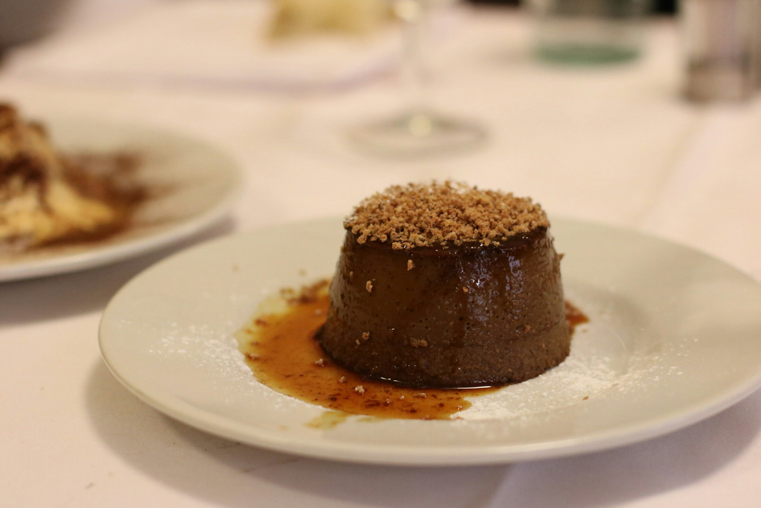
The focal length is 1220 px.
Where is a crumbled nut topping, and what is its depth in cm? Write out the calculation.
Pixel: (442, 215)
Opposite edges: (345, 220), (544, 214)
Apparent span = √((544 − 345)² + (220 − 214)²) = 199 px
Physical span ≈ 5.9 cm
Depth = focal length × physical span ÷ apparent span = 1220 × 5.9 ÷ 199 = 36.2 cm
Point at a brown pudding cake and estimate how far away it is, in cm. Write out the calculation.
Pixel: (447, 289)
Opposite edges: (330, 287), (561, 292)
Apparent span = √((561 − 330)² + (292 − 287)²) = 231 px
Physical span ≈ 6.7 cm
Depth = focal length × physical span ÷ apparent span = 1220 × 6.7 ÷ 231 = 35.4 cm
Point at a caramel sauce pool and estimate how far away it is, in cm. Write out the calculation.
Pixel: (335, 383)
Opposite edges: (240, 346), (496, 389)
Apparent span = √((496 − 240)² + (389 − 346)²) = 260 px
Physical span ≈ 7.5 cm
Depth = focal length × physical span ÷ apparent span = 1220 × 7.5 ÷ 260 = 35.2 cm
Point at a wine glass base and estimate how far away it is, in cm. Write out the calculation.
Pixel: (418, 135)
Opposite edges: (349, 136), (485, 133)
Apparent span = √((485 − 349)² + (136 − 133)²) = 136 px
Physical span ≈ 7.0 cm
Depth = focal length × physical span ÷ apparent span = 1220 × 7.0 ÷ 136 = 62.8 cm
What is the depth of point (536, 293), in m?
0.36
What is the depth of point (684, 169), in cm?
56.1
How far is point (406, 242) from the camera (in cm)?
35.0
